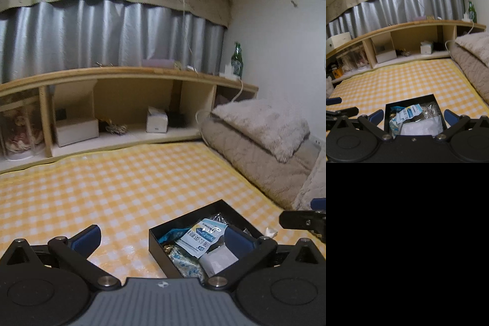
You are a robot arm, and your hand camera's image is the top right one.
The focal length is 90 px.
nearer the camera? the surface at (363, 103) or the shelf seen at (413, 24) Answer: The surface at (363, 103).
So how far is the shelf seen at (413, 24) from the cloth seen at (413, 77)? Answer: ~36.7 centimeters.
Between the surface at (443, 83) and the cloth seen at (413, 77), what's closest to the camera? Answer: The surface at (443, 83).
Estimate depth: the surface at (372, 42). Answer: ~72.4 centimeters.
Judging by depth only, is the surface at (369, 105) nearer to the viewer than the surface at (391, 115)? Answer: No.
